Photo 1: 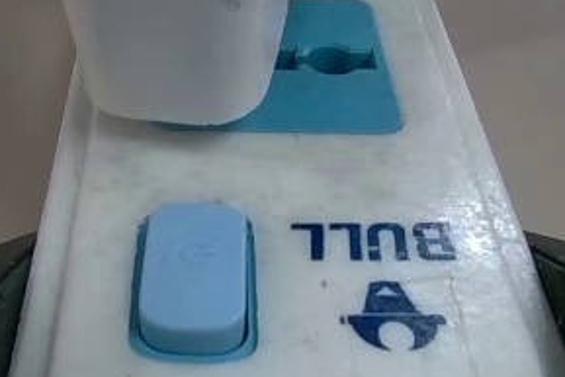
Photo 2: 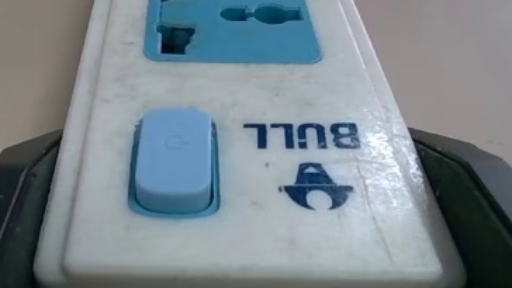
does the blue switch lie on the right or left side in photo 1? left
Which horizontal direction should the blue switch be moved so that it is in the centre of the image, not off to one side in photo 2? right
